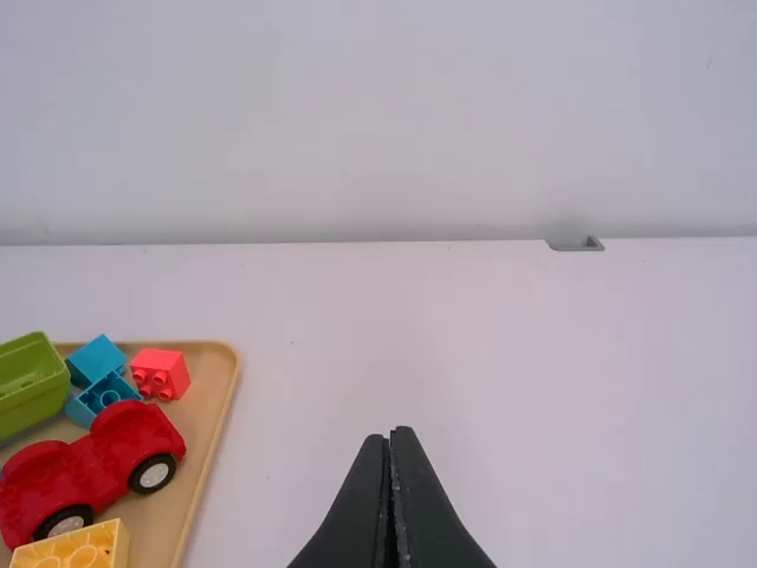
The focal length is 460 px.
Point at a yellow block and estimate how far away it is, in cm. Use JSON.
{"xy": [71, 549], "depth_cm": 23.5}
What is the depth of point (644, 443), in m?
0.32
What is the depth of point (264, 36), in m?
0.46
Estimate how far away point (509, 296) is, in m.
0.47
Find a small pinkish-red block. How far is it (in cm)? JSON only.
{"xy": [159, 374], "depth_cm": 32.9}
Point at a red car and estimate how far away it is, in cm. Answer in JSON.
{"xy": [101, 464], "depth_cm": 27.0}
